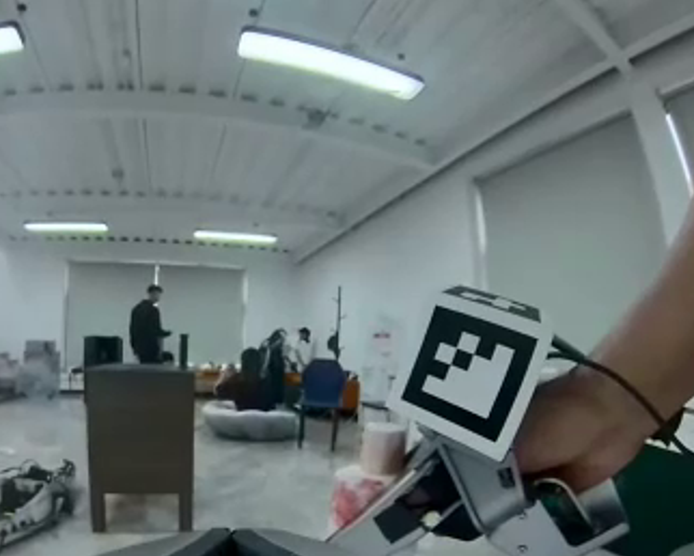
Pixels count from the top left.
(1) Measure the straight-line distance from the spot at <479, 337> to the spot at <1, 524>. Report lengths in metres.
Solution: 1.55 m
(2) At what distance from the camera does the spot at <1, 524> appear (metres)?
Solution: 0.49 m
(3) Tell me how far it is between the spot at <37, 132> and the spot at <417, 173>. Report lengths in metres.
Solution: 3.74 m
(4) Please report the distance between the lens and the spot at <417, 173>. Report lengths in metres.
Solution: 3.69 m
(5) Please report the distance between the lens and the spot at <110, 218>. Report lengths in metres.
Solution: 3.81 m
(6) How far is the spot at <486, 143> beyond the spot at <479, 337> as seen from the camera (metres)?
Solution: 3.02 m
